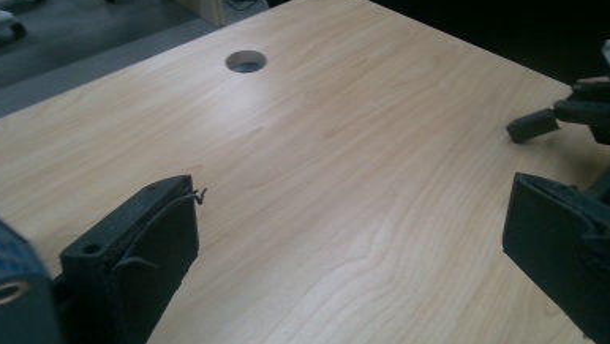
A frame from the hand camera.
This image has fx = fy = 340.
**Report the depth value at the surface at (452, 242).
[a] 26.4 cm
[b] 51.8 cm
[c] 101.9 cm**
[a]

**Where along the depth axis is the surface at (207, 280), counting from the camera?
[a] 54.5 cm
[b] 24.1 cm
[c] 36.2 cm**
[b]

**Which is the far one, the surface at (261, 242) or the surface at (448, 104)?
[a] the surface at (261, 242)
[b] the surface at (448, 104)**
[b]

